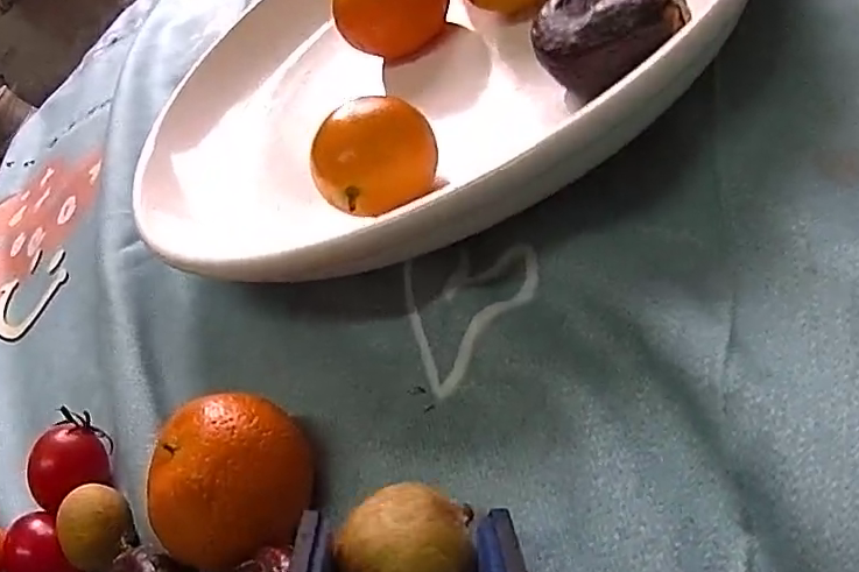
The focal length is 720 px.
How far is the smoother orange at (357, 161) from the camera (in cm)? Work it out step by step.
True span ≈ 3.4 cm
Opposite edges: (315, 181), (430, 127)
Span in the image = sqrt((430 - 315)^2 + (181 - 127)^2) = 127 px
Depth = focal length * true span / span in the image = 720 * 3.4 / 127 = 19.3 cm
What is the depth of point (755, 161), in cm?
15.1
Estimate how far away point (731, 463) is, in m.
0.12
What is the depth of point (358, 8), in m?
0.25
